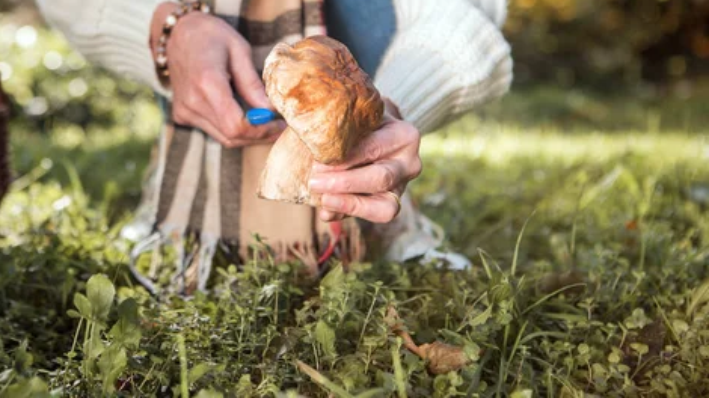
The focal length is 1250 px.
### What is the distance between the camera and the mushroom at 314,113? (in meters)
0.887 m

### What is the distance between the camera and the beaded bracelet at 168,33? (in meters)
1.119 m

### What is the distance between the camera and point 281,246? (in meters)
1.132 m

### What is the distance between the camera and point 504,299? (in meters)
0.971 m

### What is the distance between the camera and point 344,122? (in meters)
0.886 m

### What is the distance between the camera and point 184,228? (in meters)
1.173 m

